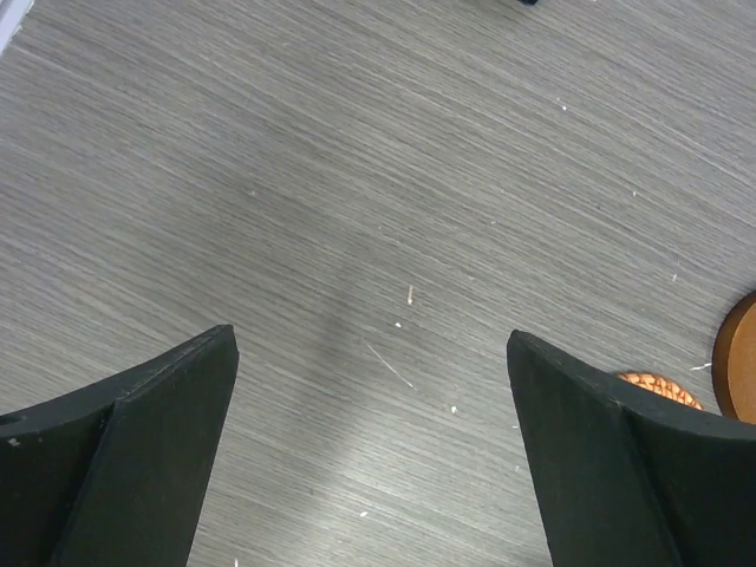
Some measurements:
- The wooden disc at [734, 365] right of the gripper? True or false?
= True.
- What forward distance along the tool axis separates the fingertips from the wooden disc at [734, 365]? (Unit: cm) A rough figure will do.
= 5
